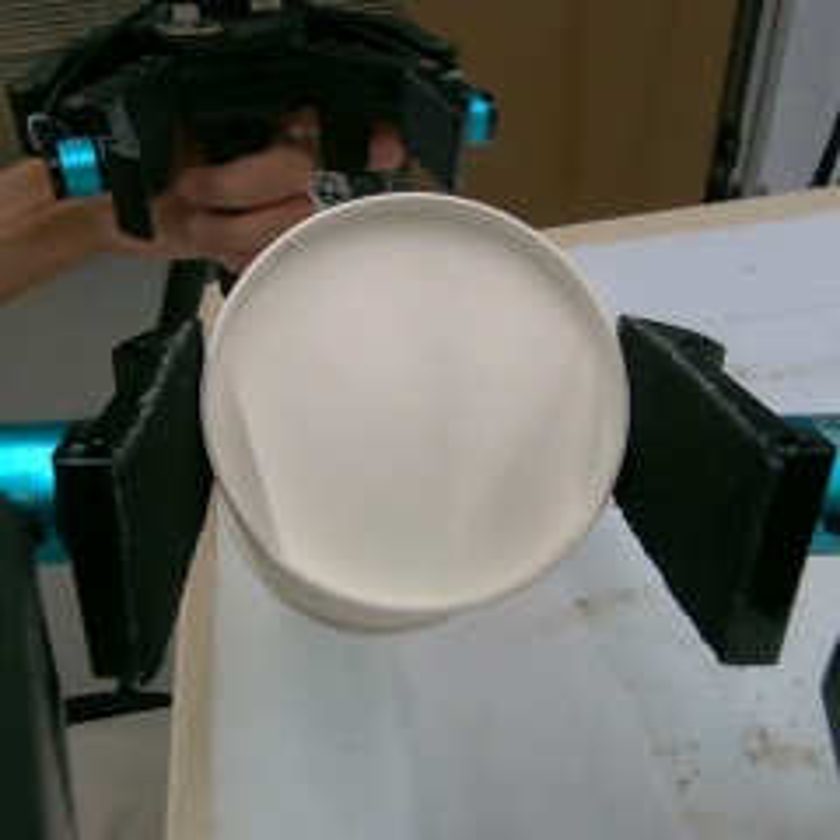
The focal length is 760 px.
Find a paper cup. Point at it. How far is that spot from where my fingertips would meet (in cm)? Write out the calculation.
Where the fingertips would meet: at (409, 463), depth: about 11.2 cm
Paper cup: at (414, 400), depth: about 10.3 cm
Ahead = object depth - fingertip depth = 10.3 - 11.2 = -0.9 cm
Right of the fingertips: about 0.0 cm
Down from the fingertips: about -0.9 cm
Total distance = sqrt(ahead^2 + right^2 + down^2) = sqrt((-0.9)^2 + 0.0^2 + (-0.9)^2) = 1.3 cm
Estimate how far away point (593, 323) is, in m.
0.10
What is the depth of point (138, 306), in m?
1.98
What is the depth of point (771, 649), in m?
0.08
